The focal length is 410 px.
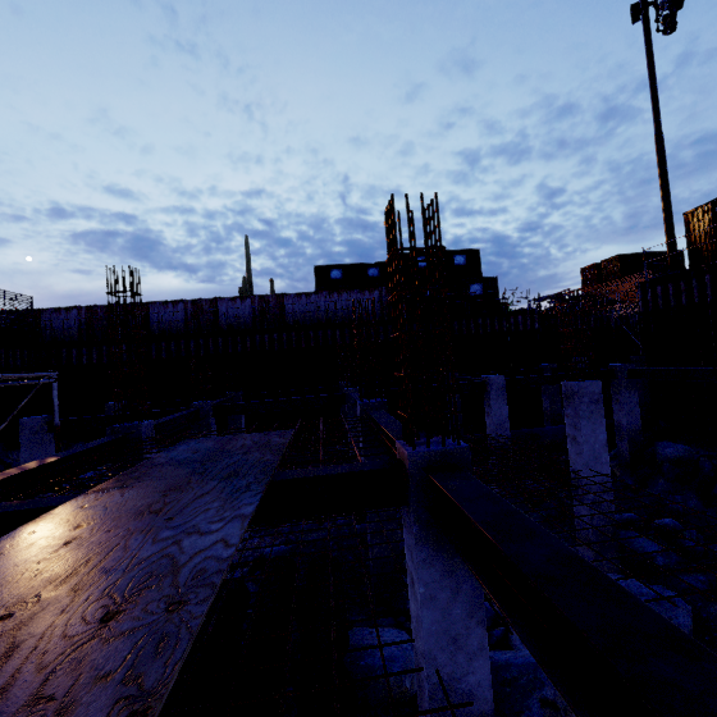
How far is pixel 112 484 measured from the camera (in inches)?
160

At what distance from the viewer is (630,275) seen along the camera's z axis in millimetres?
31819

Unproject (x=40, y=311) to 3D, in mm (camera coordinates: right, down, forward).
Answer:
(-18567, -2773, 24423)

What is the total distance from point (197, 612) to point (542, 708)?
4.71 metres

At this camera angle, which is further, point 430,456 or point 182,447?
point 182,447

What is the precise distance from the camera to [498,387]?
14.3 m

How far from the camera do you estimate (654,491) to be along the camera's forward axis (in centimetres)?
1234

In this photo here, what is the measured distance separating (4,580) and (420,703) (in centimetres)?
395

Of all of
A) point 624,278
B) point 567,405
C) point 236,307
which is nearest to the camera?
point 567,405

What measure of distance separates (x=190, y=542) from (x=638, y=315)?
34.9 metres

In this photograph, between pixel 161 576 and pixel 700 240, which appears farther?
pixel 700 240

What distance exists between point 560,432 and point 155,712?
1774cm

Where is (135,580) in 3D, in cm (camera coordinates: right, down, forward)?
(-110, 109, 209)

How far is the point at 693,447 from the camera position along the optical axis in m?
13.9

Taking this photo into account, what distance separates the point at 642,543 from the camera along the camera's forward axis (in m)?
9.50

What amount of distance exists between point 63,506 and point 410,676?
16.0 ft

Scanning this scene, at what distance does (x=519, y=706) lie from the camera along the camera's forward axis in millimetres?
4549

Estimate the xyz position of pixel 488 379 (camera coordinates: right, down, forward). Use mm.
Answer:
(4560, 721, 14236)

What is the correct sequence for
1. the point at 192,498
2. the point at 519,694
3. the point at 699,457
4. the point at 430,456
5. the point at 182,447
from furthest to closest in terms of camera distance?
the point at 699,457, the point at 182,447, the point at 519,694, the point at 430,456, the point at 192,498

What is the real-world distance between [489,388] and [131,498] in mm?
12514

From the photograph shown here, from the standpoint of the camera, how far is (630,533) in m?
9.91

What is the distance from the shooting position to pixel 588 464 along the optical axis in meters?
9.24

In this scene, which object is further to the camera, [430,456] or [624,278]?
[624,278]
